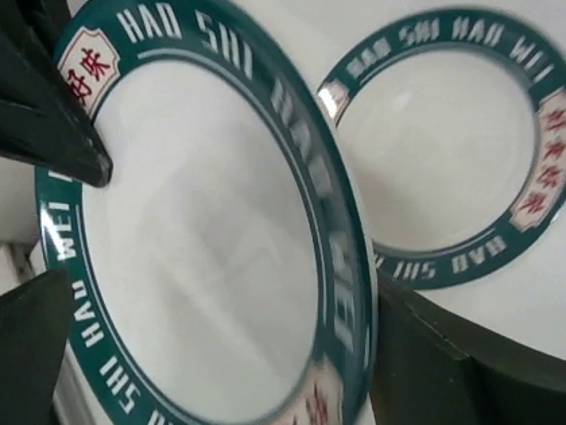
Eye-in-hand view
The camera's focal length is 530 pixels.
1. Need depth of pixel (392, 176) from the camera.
14.0 inches
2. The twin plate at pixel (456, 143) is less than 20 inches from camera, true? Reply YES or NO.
YES
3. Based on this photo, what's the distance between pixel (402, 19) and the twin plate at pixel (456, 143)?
3.7 inches
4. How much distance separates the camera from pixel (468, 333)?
3.7 inches
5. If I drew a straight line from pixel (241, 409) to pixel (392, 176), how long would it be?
8.8 inches
